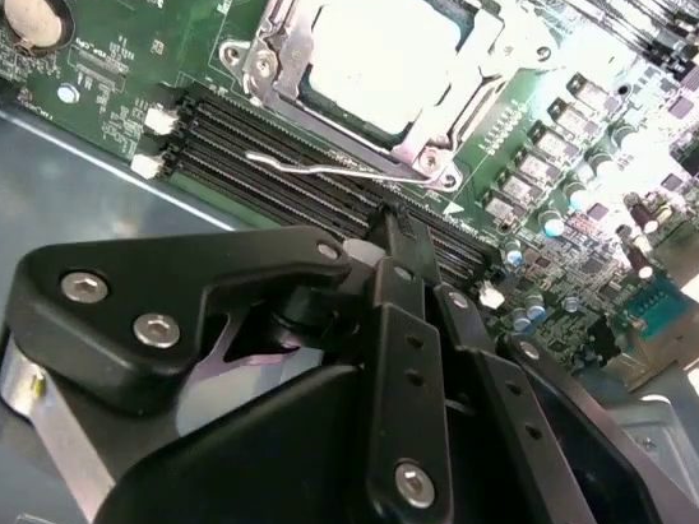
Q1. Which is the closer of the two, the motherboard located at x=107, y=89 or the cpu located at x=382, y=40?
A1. The cpu.

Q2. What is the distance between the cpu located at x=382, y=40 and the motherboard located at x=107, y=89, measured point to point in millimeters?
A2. Roughly 110 mm.

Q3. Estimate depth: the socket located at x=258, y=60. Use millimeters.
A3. Roughly 181 mm.

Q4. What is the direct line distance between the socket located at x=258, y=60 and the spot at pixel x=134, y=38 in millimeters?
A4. Roughly 49 mm.

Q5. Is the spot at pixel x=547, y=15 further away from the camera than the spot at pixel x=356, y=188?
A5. Nope.

